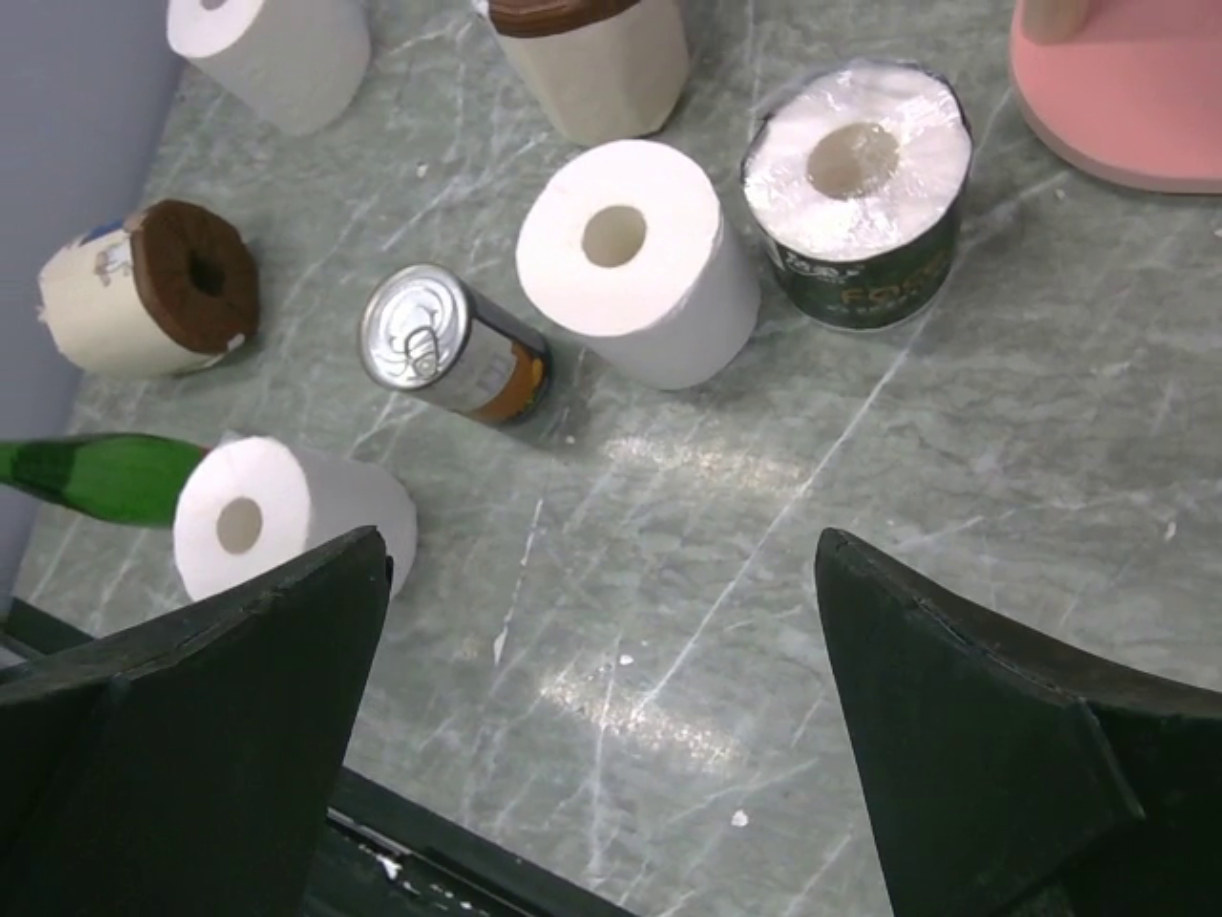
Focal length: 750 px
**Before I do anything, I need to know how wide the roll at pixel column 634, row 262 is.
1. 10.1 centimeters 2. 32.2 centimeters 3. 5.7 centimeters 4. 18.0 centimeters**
1.

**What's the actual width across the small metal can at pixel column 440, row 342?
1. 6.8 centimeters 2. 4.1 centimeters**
1.

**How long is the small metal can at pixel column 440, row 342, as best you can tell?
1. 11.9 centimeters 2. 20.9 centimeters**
1.

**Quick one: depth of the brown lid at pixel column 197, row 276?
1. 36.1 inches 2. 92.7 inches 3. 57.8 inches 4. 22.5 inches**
4.

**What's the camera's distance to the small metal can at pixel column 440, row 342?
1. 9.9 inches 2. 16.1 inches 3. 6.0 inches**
2.

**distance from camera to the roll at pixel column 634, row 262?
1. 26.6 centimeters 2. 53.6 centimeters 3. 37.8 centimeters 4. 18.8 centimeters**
3.

